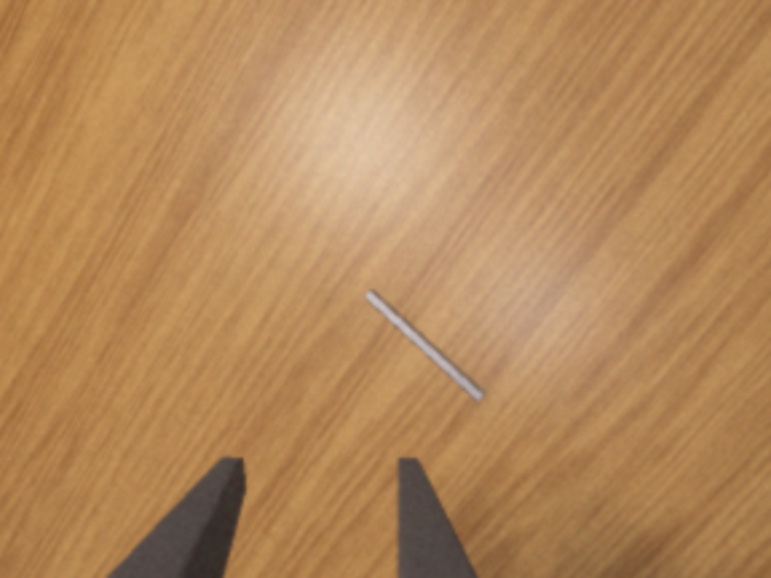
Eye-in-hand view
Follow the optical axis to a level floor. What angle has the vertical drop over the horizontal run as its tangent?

74°

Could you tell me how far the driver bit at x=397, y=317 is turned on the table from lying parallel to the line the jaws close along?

41°

